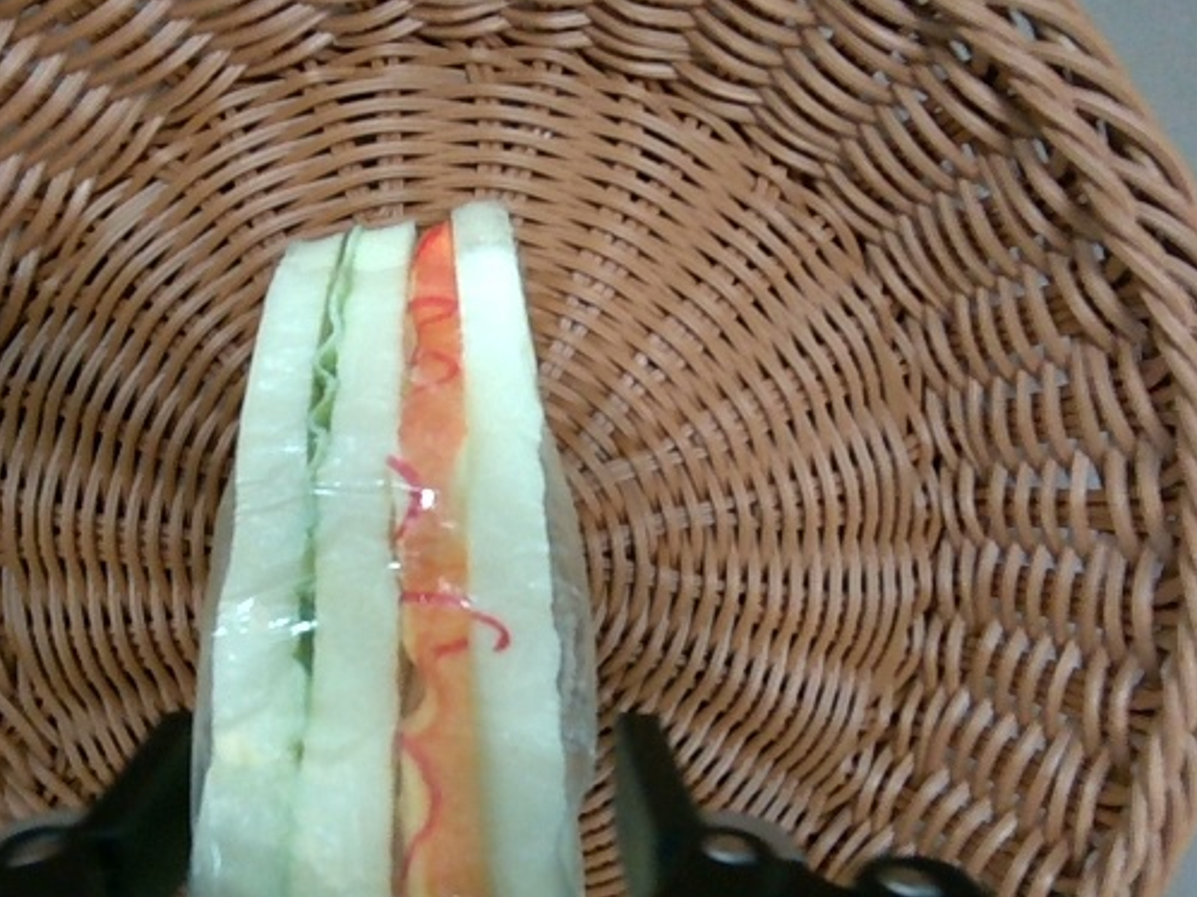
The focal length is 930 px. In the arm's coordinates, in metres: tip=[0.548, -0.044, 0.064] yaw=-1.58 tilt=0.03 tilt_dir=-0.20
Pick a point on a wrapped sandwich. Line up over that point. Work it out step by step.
Wrapped sandwich: at (399, 509)
Where the gripper would land: (417, 749)
Error right in the image ≈ -0.001 m
Error up in the image ≈ 0.047 m
Image right, in the arm's axes = (cos(yaw), sin(yaw)) = (cos(-1.58), sin(-1.58)) = (-0.009, -1.000)
Image up, in the arm's axes = (-sin(yaw), cos(yaw)) = (1.000, -0.009)
Move = error right × image right + error up × image up = -0.001 × (-0.009, -1.000) + 0.047 × (1.000, -0.009) = (0.047, 0.001) m
New position = tip + move = (0.548, -0.044) + (0.047, 0.001) = (0.595, -0.043) m
Distance to move = √(0.047² + 0.001²) = 0.047 m
Already lined up (within 0.02 m)? 0.047 ≥ 0.02, so no
